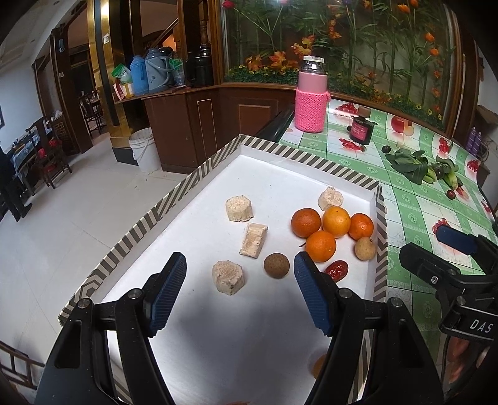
- Suppose a life-size photo of the pink knit-covered jar seen at (310, 114) is scaled to the real-world size of the brown round fruit seen at (277, 264). Does it get enlarged?
- no
- Dragging both straight at the camera, does the pink knit-covered jar seen at (310, 114) reach it after the small orange fruit seen at (320, 246)?
- yes
- If you swept your gaze across the photo from one side edge to the other, which edge, left or right, should you start from to reach the bucket seen at (142, 144) as early as possible?
- left
- Would a photo of the bucket seen at (142, 144) taken from the same distance as one of the pink knit-covered jar seen at (310, 114) show it larger?
- yes
- If the image were displayed upside down on a monitor, which of the small orange fruit seen at (320, 246) or the pink knit-covered jar seen at (310, 114) would a viewer see further up the screen?
- the small orange fruit
- If the brown round fruit seen at (277, 264) rested centered on top of the bucket seen at (142, 144), would it hide the bucket seen at (142, 144) from a camera looking straight down?
- no
